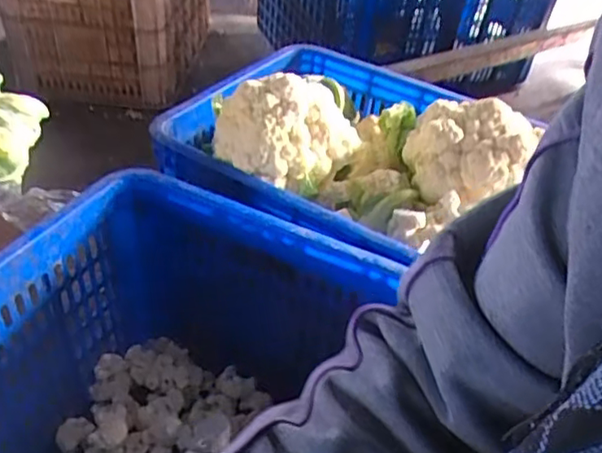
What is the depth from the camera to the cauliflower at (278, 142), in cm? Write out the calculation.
Opposite edges: (213, 141), (361, 141)
True size across the line of sight: about 17.4 cm
Size in the image = 361 - 213 = 148 px
Focal length: about 620 px
Depth = focal length * true size / size in the image = 620 * 17.4 / 148 = 72.9 cm
